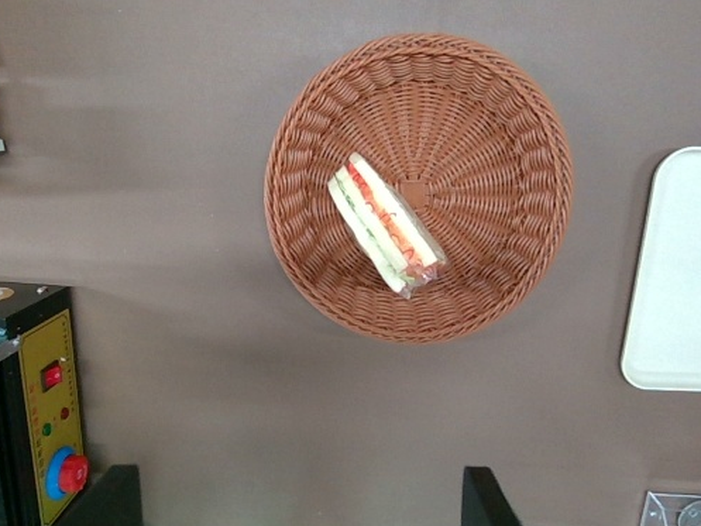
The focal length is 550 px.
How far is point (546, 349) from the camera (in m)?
0.618
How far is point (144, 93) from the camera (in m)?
0.561
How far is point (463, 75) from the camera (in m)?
0.508
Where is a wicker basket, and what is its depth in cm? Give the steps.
Location: (447, 119)
Endpoints: (418, 34), (418, 341)
Apparent span = 341 - 34 = 307 px
True span ~ 29.0 cm
Depth = focal length * true span / apparent span = 550 * 29.0 / 307 = 52.0 cm
